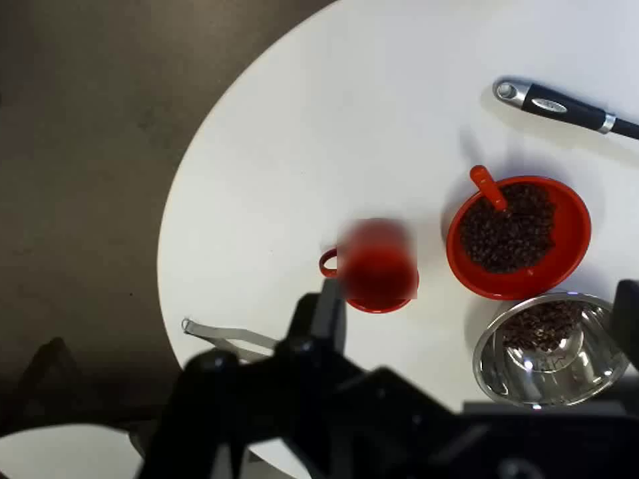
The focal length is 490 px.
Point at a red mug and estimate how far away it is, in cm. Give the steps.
Location: (375, 271)
Edges: (347, 233), (409, 301)
Apparent span = sqrt((409 - 347)**2 + (301 - 233)**2) = 92 px
Real span ~ 11.5 cm
Distance = focal length * real span / apparent span = 490 * 11.5 / 92 = 61.2 cm
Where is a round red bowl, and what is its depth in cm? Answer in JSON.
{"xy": [520, 285], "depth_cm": 63.7}
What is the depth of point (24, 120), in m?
1.321
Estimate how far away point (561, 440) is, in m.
0.090
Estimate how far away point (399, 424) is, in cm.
8.4
